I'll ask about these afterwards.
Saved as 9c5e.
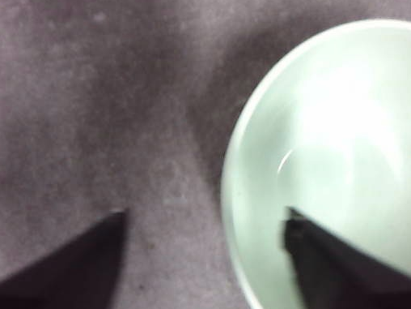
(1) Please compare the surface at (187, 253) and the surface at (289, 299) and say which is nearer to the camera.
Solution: The surface at (289, 299), it seems.
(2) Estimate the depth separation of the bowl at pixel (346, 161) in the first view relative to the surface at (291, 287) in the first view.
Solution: Something like 3.1 cm.
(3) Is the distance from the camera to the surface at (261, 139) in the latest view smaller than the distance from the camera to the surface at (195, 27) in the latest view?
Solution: Yes.
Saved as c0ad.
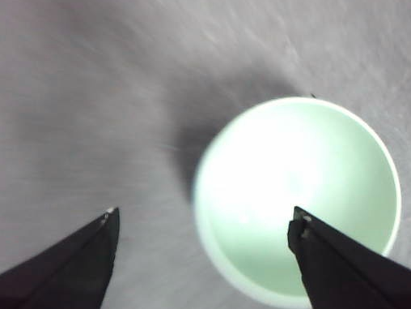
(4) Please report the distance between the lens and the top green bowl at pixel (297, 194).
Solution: Around 33.3 cm.
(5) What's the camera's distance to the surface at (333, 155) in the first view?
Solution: Around 19.1 cm.
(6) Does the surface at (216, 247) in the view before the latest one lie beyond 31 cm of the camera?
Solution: No.
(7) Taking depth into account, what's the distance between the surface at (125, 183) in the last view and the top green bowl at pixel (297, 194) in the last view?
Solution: I'd say 15.5 cm.
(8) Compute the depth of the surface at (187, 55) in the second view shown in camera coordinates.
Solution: Somewhere near 35.1 cm.
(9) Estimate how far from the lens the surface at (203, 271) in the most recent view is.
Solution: Depth: 33.1 cm.
